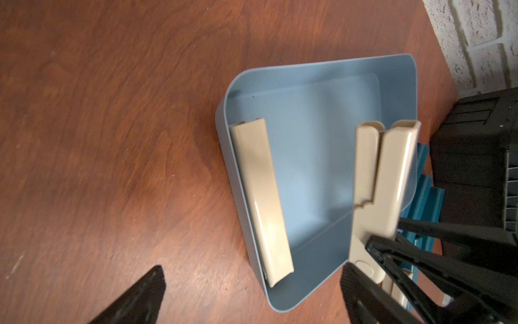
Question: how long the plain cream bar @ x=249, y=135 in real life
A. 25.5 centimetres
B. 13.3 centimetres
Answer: B.

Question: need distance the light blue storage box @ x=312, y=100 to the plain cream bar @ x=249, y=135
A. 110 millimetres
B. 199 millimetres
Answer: A.

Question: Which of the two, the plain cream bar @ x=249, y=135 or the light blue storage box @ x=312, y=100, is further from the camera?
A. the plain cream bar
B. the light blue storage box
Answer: B.

